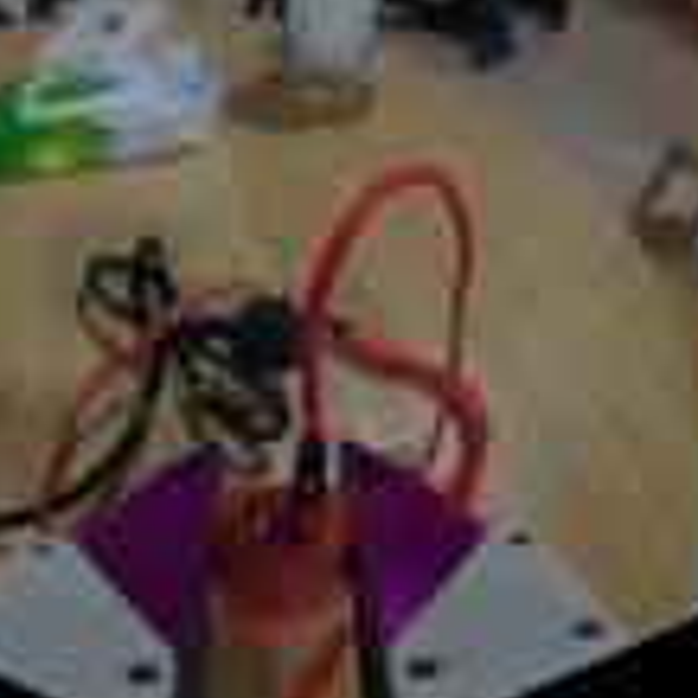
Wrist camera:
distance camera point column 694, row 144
Depth: 133.3 centimetres.
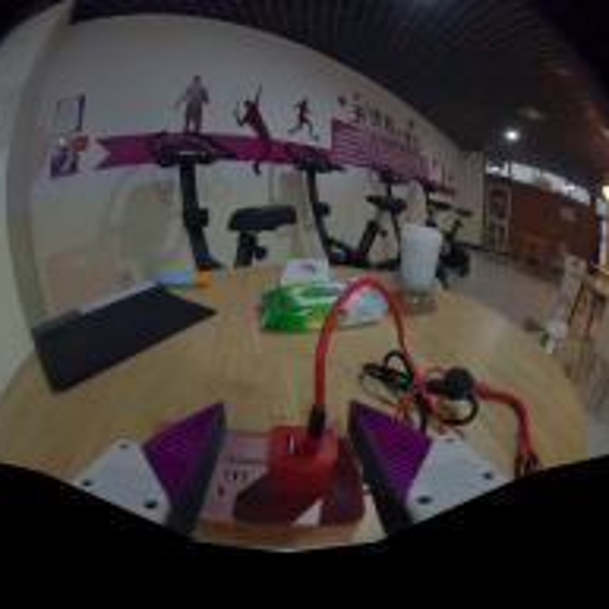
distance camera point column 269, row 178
Depth: 217.3 centimetres.
